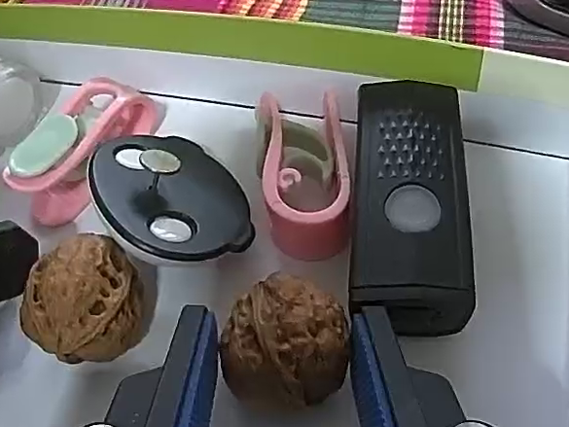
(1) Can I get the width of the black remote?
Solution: 0.026m
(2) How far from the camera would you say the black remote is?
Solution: 0.121m
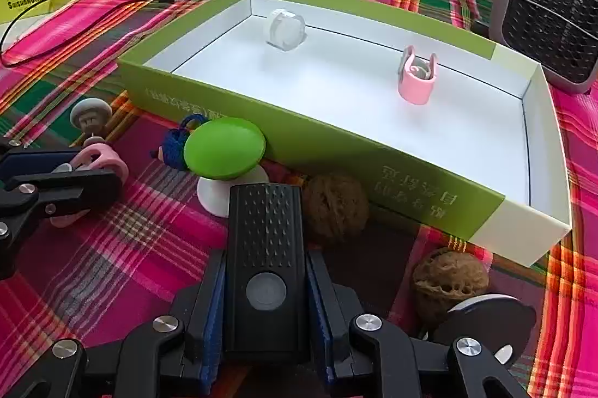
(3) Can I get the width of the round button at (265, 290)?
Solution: 0.013m
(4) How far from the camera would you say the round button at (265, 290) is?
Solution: 0.101m
